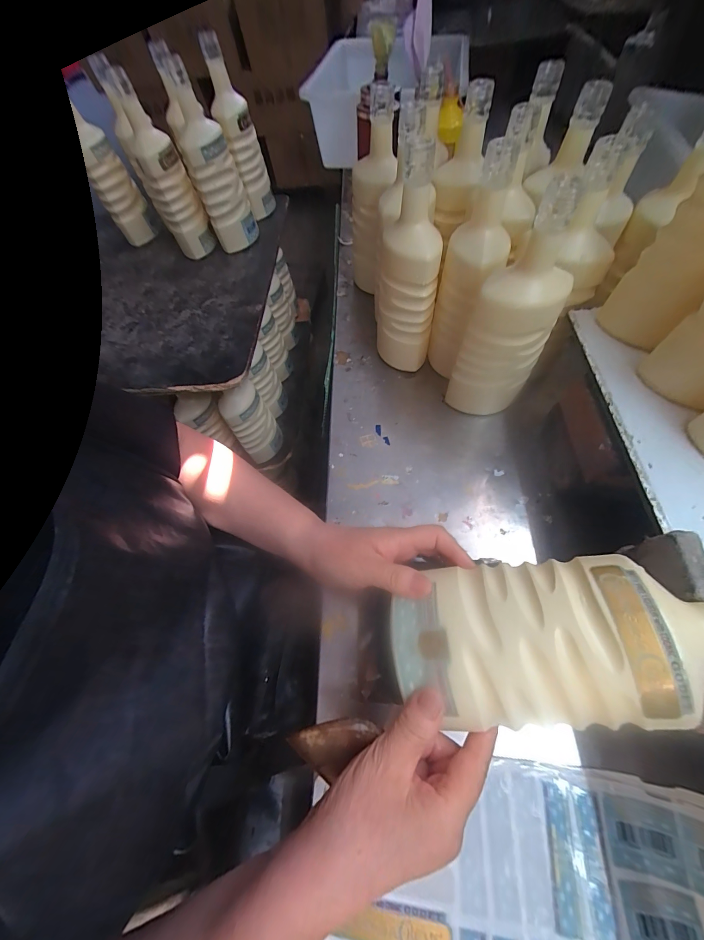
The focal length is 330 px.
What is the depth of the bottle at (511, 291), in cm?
37.2
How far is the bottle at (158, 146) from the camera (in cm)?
54.5
